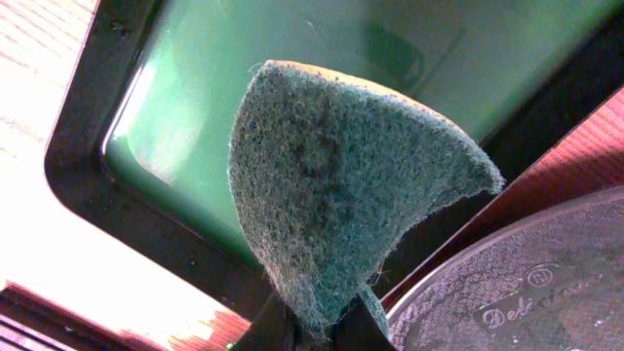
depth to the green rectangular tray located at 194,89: 0.175 meters
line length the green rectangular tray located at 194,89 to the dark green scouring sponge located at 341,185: 0.140 meters
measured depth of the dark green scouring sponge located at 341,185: 0.066 meters
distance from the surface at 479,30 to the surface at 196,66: 0.145 meters
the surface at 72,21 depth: 0.171 meters
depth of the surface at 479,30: 0.151 meters
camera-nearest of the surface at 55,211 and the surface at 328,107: the surface at 328,107
